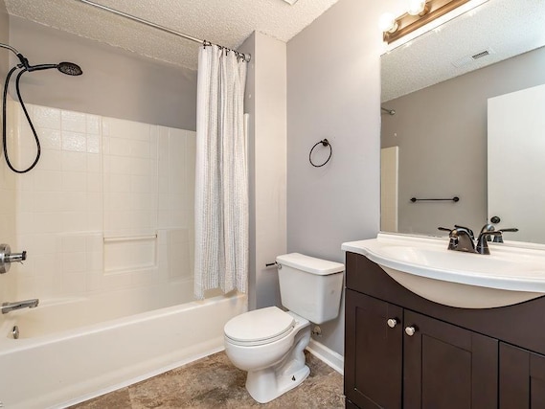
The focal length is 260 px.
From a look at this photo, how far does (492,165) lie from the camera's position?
109 cm

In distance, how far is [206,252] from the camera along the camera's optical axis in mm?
1772

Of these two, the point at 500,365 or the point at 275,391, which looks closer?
the point at 500,365

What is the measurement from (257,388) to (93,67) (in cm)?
264

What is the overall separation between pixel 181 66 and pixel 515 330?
9.59 ft

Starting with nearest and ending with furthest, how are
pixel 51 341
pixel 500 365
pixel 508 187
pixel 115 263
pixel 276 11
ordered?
pixel 500 365 < pixel 508 187 < pixel 51 341 < pixel 276 11 < pixel 115 263

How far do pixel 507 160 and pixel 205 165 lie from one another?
1.58 m

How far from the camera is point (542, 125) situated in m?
0.96

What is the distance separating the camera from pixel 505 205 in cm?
105

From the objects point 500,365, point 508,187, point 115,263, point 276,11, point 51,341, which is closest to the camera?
point 500,365

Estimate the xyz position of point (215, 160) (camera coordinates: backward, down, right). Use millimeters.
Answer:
(-1794, -307, -401)

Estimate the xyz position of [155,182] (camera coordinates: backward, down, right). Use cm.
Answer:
(-233, -20, -106)

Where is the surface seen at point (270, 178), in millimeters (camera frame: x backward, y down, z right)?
(-1992, -200, -15)

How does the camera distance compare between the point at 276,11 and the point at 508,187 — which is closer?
the point at 508,187

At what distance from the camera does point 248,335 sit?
130 centimetres

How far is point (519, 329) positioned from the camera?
2.34ft

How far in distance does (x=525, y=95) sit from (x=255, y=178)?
4.81 feet

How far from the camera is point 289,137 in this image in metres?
2.03

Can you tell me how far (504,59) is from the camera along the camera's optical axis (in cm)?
106

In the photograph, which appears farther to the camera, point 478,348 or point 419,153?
point 419,153

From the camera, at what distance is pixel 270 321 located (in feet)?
4.73

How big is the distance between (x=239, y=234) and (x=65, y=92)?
178 cm

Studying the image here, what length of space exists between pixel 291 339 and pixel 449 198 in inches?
42.4
